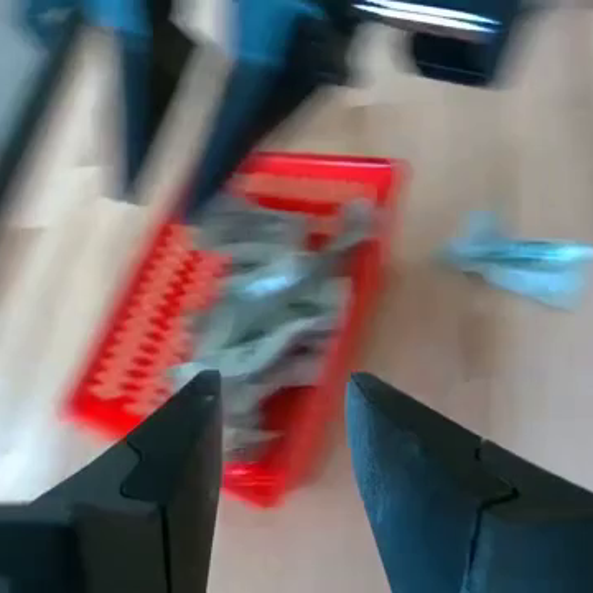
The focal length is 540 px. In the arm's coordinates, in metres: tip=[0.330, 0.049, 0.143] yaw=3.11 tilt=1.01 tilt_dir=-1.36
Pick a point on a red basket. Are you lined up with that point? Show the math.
Red basket: at (303, 183)
Where the gripper would land, going straight down: (388, 530)
Offset right in the image ~ -0.008 m
Offset up in the image ~ 0.147 m
Image right, in the arm's axes = (cos(yaw), sin(yaw)) = (cos(3.11), sin(3.11)) = (-1.000, 0.032)
Image up, in the arm's axes = (-sin(yaw), cos(yaw)) = (-0.032, -1.000)
Move = offset right * image right + offset up * image up = -0.008 * (-1.000, 0.032) + 0.147 * (-0.032, -1.000) = (0.003, -0.147) m
Goal = tip + move = (0.330, 0.049) + (0.003, -0.147) = (0.333, -0.098) m
Length of the move = sqrt(0.003**2 + (-0.147)**2) = 0.147 m
Lined up (within 0.02 m)? 0.147 >= 0.02, so no
